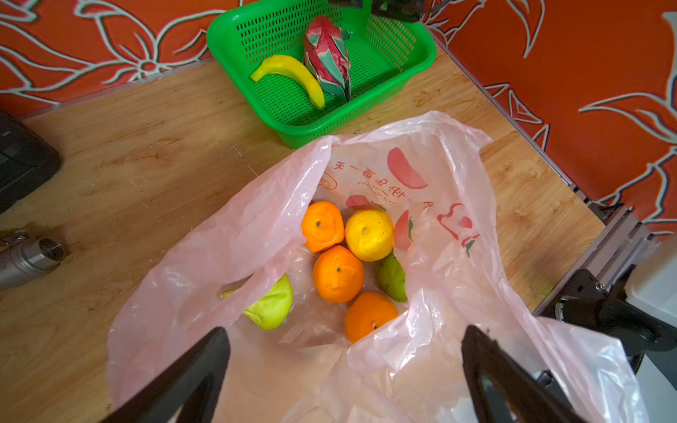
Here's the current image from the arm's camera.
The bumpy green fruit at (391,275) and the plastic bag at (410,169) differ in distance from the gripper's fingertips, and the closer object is the plastic bag.
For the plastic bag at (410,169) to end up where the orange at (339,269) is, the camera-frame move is 0.07m to the left, 0.12m down and 0.08m forward.
